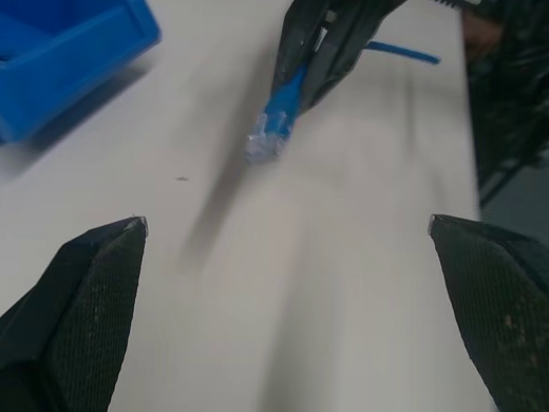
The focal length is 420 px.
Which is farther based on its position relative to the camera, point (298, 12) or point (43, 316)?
point (298, 12)

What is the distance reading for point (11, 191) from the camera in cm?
17.5

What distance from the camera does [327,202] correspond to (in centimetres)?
23.0

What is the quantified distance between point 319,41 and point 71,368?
0.504ft

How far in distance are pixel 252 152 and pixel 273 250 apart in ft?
0.186

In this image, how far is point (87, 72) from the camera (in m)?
0.201

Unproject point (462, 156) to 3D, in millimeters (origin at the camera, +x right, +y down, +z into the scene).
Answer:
(138, -36, 310)

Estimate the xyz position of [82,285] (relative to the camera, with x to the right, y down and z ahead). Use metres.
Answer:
(-0.031, 0.013, 0.067)

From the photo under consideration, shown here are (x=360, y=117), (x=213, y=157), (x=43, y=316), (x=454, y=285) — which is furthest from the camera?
(x=360, y=117)

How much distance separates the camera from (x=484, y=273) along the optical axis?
0.083m

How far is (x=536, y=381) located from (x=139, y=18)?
23.9 cm

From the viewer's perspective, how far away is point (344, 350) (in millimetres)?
176

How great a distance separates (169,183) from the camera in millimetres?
206

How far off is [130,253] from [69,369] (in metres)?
0.032

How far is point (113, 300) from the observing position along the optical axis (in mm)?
78

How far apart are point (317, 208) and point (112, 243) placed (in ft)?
0.505

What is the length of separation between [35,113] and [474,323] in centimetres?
18.1

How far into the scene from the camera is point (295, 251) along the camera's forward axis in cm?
20.1

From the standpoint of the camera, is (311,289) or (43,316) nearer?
(43,316)

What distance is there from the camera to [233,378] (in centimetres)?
15.4

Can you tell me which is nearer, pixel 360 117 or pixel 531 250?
pixel 531 250

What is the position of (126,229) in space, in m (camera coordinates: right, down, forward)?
(-0.032, 0.005, 0.089)

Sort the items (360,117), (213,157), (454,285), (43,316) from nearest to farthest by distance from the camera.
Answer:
1. (43,316)
2. (454,285)
3. (213,157)
4. (360,117)
